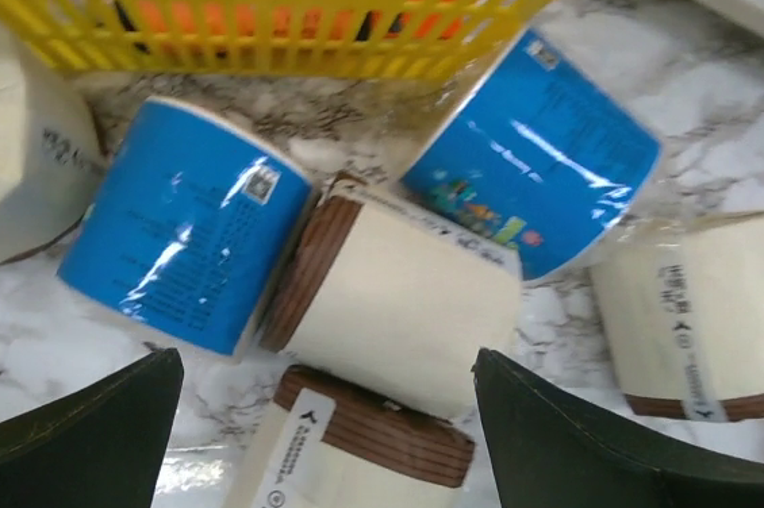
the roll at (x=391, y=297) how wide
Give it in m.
I'd put it at 0.111 meters.
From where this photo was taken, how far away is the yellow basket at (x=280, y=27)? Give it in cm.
Roughly 28.0 centimeters from the viewpoint.
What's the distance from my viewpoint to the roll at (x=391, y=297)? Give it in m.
About 0.247 meters from the camera.
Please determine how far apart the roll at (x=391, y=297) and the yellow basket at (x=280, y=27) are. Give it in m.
My estimate is 0.158 meters.
